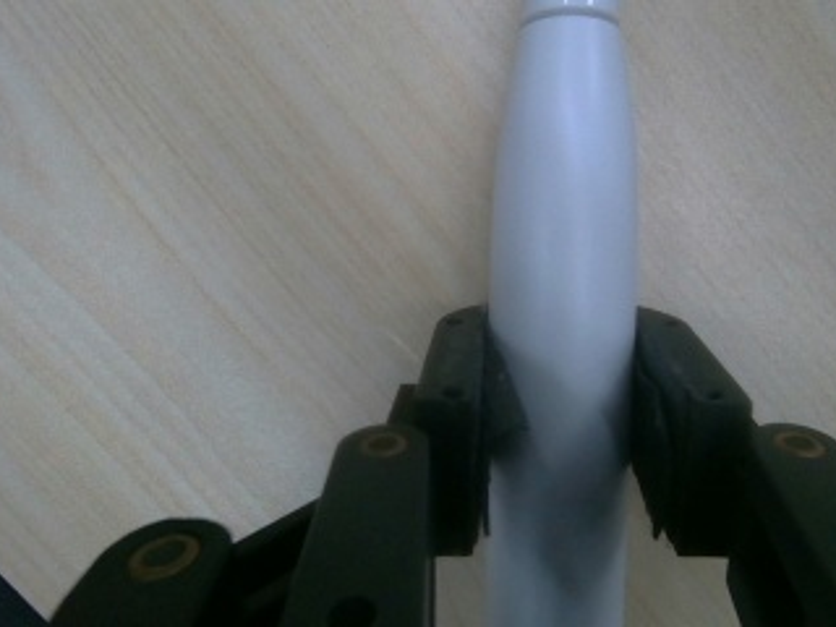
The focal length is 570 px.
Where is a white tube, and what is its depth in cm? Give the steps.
Location: (562, 194)
Edge pixels: (489, 313), (633, 313)
Apparent span = 633 - 489 = 144 px
True span ~ 2.3 cm
Depth = focal length * true span / apparent span = 570 * 2.3 / 144 = 9.1 cm
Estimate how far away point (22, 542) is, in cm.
14.2
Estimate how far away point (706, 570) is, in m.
0.15
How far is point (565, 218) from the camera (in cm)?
8.5
